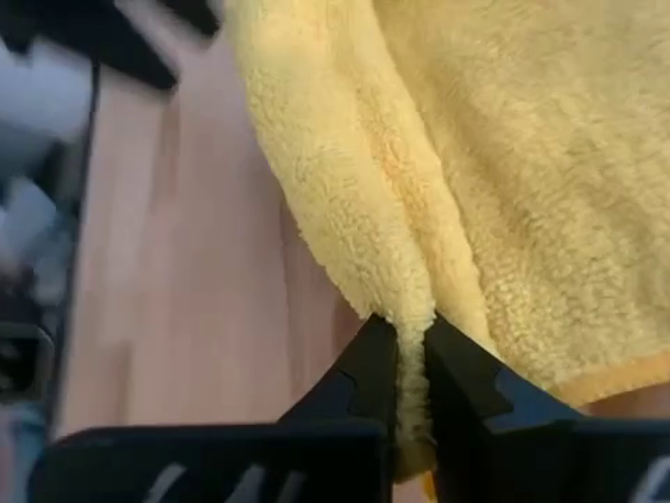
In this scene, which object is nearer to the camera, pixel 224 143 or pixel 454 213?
pixel 454 213

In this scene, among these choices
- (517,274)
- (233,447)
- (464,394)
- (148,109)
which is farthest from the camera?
(148,109)

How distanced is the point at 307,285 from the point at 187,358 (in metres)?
0.08

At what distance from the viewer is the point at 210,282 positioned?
0.19 meters

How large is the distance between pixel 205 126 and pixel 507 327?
17.0cm

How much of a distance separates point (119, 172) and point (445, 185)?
226 mm

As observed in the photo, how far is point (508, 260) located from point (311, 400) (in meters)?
0.07

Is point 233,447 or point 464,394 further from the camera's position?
point 464,394

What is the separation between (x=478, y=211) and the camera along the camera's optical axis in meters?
0.12

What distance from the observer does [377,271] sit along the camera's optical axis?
10.8 centimetres

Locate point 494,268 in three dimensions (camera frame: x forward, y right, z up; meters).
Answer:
(0.111, 0.040, -0.004)

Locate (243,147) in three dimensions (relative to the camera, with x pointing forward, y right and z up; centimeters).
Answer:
(19.2, -3.8, 4.3)

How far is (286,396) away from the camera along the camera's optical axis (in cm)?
14.9

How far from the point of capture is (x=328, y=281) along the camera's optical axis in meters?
0.14

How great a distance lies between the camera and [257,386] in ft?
0.52

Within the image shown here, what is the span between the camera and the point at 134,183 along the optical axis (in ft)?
0.86

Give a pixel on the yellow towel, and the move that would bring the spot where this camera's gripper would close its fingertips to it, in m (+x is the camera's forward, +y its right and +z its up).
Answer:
[391, 302], offset (-0.006, -0.004, 0.007)

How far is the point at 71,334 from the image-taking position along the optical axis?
0.958ft
